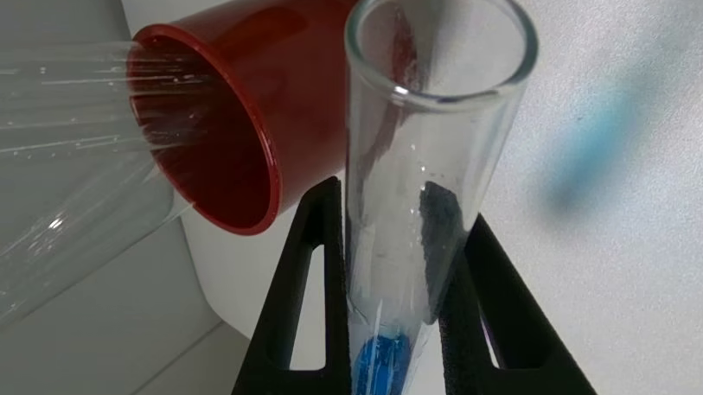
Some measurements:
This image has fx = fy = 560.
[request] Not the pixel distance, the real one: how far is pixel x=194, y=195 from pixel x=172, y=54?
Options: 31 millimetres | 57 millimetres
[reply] 57 millimetres
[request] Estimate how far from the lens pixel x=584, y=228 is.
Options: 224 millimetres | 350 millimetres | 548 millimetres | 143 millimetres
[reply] 224 millimetres
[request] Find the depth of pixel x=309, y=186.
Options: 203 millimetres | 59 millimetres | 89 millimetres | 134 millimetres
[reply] 203 millimetres
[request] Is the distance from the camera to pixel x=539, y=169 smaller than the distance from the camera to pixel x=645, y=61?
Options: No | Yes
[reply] No
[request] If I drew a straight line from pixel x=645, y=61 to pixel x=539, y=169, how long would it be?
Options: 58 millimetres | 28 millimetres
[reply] 58 millimetres
